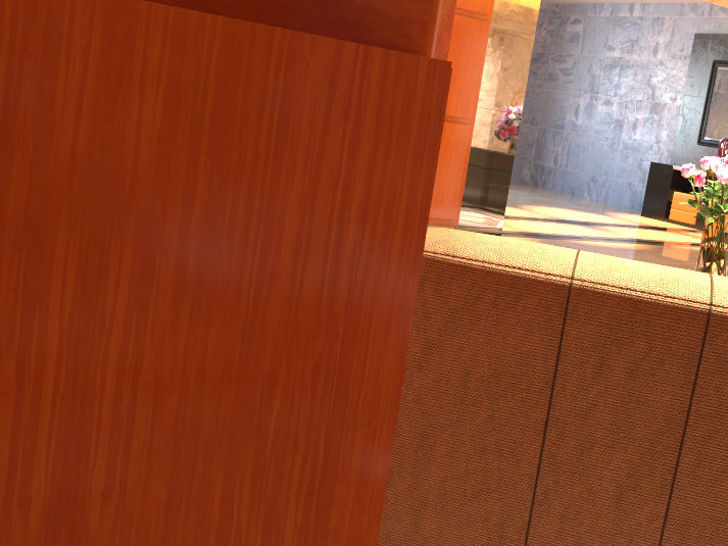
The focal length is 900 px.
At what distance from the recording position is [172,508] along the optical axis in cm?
43

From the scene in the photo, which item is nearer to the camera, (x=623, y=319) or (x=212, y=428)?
(x=212, y=428)

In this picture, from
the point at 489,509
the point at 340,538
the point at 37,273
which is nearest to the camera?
the point at 37,273

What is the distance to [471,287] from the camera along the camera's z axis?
3.28 ft

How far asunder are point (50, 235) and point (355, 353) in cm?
16

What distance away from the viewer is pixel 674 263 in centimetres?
875

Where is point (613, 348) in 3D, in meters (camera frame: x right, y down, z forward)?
(0.27, 0.08, 0.97)

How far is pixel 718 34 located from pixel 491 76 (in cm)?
832

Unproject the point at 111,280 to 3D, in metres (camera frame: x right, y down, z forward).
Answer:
(-0.11, 0.00, 0.39)

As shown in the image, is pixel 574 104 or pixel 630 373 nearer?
pixel 630 373

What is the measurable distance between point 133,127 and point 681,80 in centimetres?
1515

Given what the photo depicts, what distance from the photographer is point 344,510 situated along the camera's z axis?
48 cm

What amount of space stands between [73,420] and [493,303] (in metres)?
0.66

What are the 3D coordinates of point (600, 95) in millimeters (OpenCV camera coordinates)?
(4194, -3143, 15695)

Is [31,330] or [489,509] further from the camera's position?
[489,509]

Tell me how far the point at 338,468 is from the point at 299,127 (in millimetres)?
179

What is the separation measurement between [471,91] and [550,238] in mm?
2868

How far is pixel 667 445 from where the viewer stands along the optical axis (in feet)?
3.21

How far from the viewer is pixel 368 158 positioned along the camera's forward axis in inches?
17.3

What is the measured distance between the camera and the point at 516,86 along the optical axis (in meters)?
7.16

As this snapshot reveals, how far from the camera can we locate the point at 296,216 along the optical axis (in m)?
0.43

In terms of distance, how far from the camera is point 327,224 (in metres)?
0.44

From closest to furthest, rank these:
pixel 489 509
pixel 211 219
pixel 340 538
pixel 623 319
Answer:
1. pixel 211 219
2. pixel 340 538
3. pixel 623 319
4. pixel 489 509
